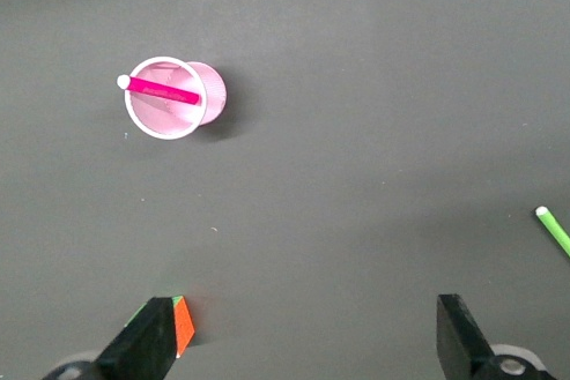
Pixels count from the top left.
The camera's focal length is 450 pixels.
**Question:** Right or left: which way to slide the gripper toward the pink cup?
**Answer:** Left

**Question:** how far r the fingers from the pink marker at (128, 82)
In millimetres, please.
**Answer:** 389 millimeters

**Question:** please estimate depth for the pink cup
In millimetres, please.
**Answer:** 548 millimeters

